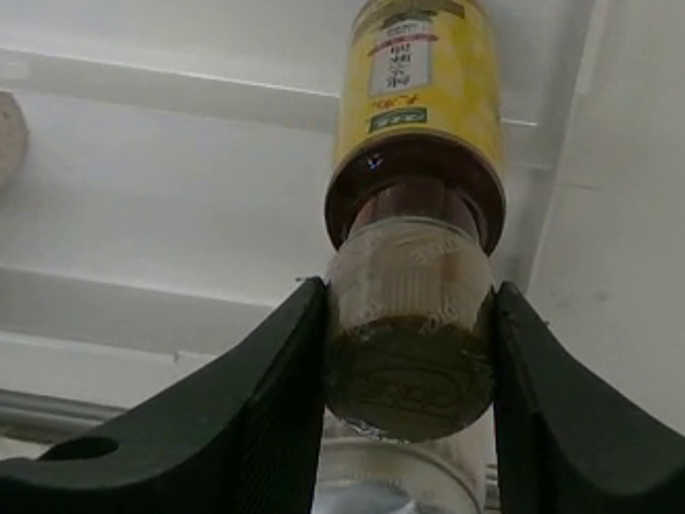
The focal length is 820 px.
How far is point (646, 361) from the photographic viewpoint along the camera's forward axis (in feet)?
1.145

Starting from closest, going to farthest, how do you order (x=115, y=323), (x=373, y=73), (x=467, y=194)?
(x=467, y=194) → (x=373, y=73) → (x=115, y=323)

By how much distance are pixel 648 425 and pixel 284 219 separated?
26.0cm

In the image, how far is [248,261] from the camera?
0.349m

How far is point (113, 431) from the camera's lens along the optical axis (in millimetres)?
86

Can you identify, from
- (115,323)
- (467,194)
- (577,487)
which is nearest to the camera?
(577,487)

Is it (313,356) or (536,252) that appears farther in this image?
(536,252)

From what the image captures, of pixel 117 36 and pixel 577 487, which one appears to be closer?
pixel 577 487

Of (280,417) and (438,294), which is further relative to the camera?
(438,294)

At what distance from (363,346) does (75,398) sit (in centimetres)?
32.3

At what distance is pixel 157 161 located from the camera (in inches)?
12.95

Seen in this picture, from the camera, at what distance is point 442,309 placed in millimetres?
124

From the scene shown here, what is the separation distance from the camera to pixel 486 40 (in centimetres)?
21.8

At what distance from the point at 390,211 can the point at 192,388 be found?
58 millimetres

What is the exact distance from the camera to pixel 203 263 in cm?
35.3

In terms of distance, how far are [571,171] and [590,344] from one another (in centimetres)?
8.5

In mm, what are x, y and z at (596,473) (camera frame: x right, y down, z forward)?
(20, 17, 63)

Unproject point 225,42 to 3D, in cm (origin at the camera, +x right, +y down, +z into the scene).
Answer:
(-4.1, -7.7, 29.6)

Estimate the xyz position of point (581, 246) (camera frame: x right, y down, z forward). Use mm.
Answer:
(97, -4, 323)

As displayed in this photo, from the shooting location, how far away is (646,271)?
325 millimetres

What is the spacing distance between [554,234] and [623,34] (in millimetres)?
85

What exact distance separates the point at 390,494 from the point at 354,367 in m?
0.078

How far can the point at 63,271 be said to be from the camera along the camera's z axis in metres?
0.367
